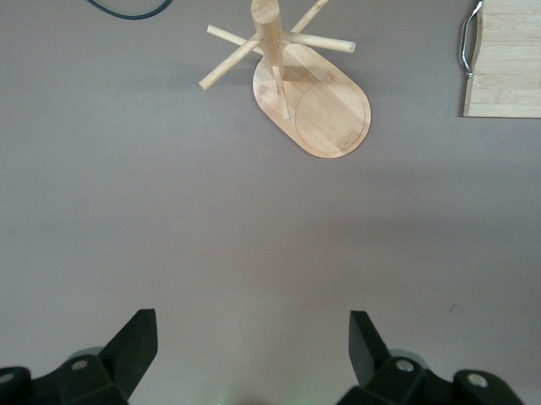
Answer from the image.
The range from the camera to the rack @ (314, 105) is 21.8 in.
The spot at pixel (32, 259) lies at roughly 25.3 in from the camera.
The spot at pixel (345, 269) is at a depth of 24.5 in.
A string stretched from the spot at pixel (32, 259) to the rack @ (314, 105) would measure 24.4 in.
Checking the spot at pixel (485, 288) against the spot at pixel (154, 322), the one with less depth is the spot at pixel (154, 322).
The distance between the lens and the spot at pixel (140, 249) is 24.8 in.
The spot at pixel (450, 141) lies at roughly 22.3 in from the camera.
